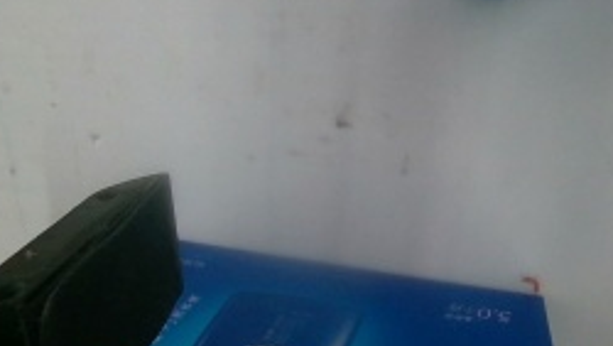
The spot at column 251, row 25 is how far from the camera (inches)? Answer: It's roughly 11.3 in from the lens.
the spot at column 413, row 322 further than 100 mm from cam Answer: Yes
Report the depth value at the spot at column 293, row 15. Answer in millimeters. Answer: 279 mm or so.
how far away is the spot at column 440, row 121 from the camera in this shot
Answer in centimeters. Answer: Its depth is about 27.2 cm.
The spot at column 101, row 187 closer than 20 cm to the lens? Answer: No
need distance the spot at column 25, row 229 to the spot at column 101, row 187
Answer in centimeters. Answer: About 7.3 cm.
